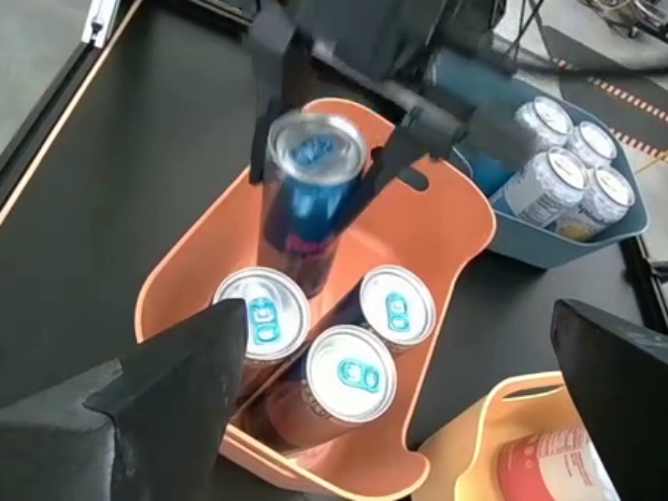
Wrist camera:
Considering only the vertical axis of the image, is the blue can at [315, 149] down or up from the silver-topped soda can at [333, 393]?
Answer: Up.
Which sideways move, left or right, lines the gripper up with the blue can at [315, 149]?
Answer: Left.
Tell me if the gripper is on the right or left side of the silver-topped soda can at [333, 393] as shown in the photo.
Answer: Right.
